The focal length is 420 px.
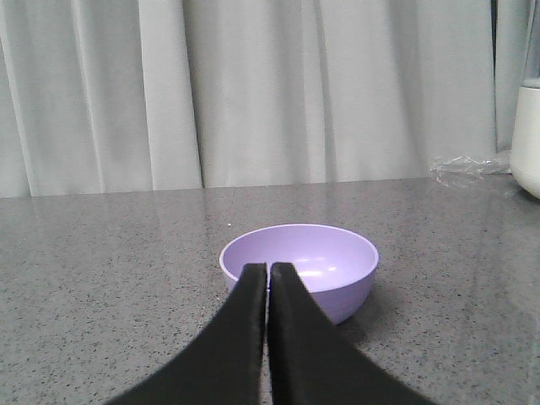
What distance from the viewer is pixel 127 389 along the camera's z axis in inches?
11.61

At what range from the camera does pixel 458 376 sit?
290 millimetres

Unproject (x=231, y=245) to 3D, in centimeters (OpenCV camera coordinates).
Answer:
(-3.5, 5.2, 38.4)

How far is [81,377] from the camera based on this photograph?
30.9cm

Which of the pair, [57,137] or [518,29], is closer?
[518,29]

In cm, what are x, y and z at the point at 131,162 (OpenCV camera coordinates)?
(-25.9, -5.0, 79.2)

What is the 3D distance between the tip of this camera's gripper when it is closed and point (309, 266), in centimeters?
29.2

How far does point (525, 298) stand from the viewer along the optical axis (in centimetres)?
37.9

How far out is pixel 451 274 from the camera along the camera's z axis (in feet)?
1.401

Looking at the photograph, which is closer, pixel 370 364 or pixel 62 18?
pixel 370 364

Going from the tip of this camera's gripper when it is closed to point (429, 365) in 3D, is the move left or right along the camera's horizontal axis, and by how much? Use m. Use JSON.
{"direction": "right", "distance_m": 0.113}

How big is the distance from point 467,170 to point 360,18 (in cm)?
33.5

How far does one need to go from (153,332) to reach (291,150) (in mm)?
494

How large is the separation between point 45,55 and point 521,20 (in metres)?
0.799

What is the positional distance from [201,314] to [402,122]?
0.543 metres

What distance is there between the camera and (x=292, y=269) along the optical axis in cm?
11.3

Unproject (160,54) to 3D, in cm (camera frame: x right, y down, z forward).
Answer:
(-18.7, -23.1, 72.7)

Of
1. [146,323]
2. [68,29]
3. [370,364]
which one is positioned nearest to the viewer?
[370,364]

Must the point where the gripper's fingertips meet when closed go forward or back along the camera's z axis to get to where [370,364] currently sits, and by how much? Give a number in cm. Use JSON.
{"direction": "back", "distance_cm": 4.8}

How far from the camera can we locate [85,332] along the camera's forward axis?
1.199ft

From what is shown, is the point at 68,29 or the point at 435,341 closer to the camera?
the point at 435,341

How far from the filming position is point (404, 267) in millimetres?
446

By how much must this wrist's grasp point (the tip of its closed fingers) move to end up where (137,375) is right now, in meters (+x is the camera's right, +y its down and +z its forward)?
(-0.096, 0.105, 0.188)

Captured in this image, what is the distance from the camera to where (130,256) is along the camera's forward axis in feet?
1.676

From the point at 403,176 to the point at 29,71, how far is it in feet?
2.283

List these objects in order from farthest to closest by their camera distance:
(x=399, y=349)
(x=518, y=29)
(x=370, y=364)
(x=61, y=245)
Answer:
(x=518, y=29)
(x=61, y=245)
(x=399, y=349)
(x=370, y=364)

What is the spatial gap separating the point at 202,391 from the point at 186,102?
28.45 inches
